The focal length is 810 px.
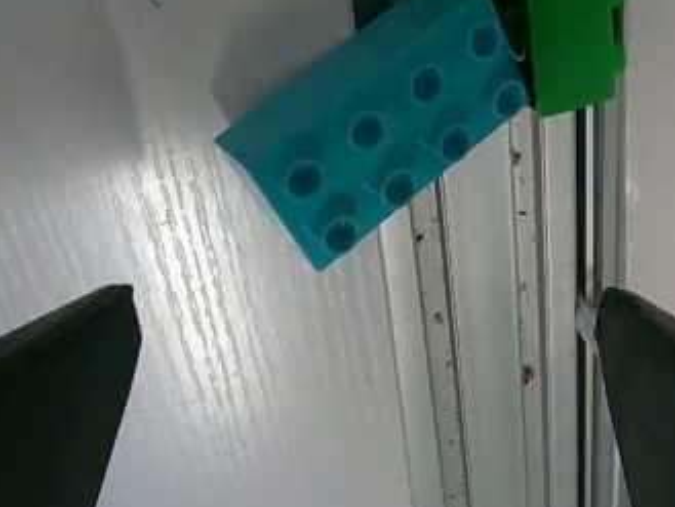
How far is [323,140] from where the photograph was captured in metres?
0.160

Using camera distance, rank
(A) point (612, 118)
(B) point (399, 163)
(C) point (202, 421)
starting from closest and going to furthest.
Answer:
(B) point (399, 163) → (A) point (612, 118) → (C) point (202, 421)

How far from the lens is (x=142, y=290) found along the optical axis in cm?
19.7

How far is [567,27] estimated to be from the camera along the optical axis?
0.168 m

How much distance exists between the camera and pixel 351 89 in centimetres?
15.9

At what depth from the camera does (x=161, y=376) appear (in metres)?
0.211

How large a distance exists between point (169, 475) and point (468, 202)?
112mm

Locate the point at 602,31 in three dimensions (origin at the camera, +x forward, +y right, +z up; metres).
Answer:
(0.170, 0.058, 0.049)

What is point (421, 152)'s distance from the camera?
0.171 m

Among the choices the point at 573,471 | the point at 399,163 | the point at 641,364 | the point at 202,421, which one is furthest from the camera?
the point at 573,471

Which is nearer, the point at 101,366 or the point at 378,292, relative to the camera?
the point at 101,366

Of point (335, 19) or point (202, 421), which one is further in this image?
point (202, 421)

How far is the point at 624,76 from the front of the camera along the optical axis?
18.2 centimetres

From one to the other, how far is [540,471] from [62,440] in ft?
0.669

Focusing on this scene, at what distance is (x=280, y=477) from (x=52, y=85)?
12.6cm

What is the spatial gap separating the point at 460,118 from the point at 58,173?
8.9 cm

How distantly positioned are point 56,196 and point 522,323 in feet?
0.473

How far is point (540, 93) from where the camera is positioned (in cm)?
17.5

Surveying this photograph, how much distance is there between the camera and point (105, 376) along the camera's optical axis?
0.139m

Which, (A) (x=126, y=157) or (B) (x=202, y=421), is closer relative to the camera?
(A) (x=126, y=157)

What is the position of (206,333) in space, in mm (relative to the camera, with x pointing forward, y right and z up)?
(207, -33, -20)

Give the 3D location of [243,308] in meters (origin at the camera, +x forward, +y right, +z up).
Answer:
(0.205, -0.023, -0.014)

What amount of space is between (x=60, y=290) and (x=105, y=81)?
0.052 m
